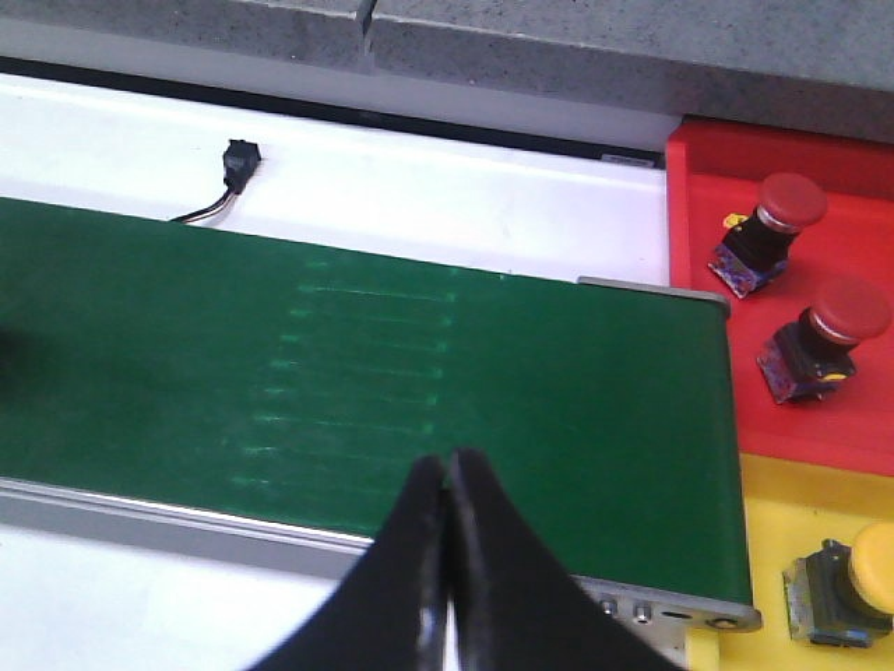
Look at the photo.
To drag the yellow tray near (799, 503) toward the centre of the photo, which way should it be pulled, right or left?
left

If I add a logo on one half, which half keeps it off the part of the red tray near (718, 160), right or left?
left

